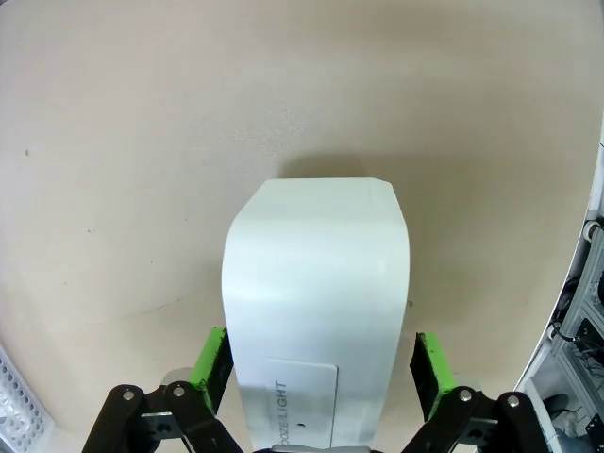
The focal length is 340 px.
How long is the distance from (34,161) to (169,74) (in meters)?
0.102

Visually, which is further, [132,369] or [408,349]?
[132,369]

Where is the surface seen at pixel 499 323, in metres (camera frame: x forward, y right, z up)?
(0.166, 0.111, -0.050)

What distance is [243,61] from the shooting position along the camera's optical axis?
0.124 m

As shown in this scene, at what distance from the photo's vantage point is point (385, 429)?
0.214m

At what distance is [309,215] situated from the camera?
96 millimetres

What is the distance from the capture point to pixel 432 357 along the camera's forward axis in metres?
0.124

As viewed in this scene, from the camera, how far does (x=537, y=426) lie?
0.075 m

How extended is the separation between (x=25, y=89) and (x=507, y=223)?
0.854 feet

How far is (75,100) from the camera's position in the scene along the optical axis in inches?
5.26

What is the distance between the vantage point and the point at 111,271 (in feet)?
0.573

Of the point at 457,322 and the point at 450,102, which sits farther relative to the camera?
the point at 457,322

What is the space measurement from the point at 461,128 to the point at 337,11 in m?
0.069

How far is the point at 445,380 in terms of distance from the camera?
4.24 inches

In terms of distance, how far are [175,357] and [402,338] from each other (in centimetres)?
14.0

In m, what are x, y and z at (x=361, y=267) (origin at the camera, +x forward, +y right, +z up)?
(0.086, 0.015, -0.008)

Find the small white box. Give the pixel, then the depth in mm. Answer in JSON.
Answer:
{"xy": [316, 284], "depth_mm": 88}

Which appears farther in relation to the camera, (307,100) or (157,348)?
(157,348)
